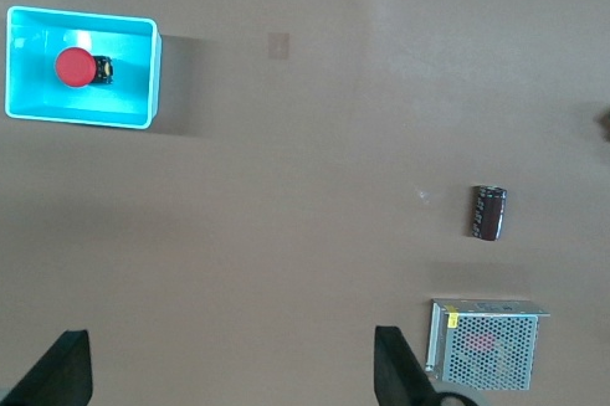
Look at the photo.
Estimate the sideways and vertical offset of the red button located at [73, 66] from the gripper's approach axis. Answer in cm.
It's 17.6 cm left and 12.4 cm up.
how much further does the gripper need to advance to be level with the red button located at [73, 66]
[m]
That'd be 0.311 m.
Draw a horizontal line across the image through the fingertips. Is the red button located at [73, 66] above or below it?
In the image, the red button located at [73, 66] is above the fingertips.
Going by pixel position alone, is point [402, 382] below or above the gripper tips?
Point [402, 382] appears below the gripper tips in the frame.
